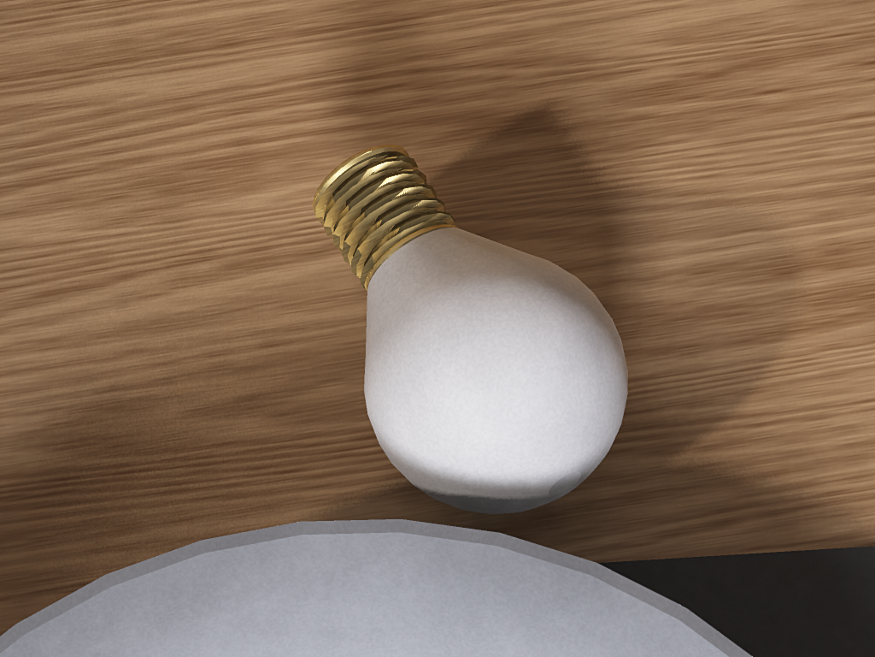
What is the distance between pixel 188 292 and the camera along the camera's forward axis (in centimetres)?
75.1

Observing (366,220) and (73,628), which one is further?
(366,220)

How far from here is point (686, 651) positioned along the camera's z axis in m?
0.661

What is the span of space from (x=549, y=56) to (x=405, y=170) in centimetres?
7.2

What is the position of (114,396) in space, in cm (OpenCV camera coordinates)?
(-7.4, 1.6, 74.0)

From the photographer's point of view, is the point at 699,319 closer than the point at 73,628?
No

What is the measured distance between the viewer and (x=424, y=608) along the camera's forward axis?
681mm

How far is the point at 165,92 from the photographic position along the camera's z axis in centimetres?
77.6

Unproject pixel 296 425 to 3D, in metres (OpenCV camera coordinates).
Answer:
(-0.032, 0.022, 0.735)

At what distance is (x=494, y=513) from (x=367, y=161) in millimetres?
84

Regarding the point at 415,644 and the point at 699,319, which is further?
the point at 699,319

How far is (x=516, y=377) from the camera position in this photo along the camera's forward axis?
2.221 ft

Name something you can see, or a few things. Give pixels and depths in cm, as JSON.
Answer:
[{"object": "bulb", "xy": [472, 346], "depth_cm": 67.8}]

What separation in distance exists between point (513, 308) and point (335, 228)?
5.8 centimetres

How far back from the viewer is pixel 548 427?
0.680 m

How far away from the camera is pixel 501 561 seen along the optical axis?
67.0 cm

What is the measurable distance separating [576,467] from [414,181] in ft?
0.257

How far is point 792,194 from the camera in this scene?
75.5cm
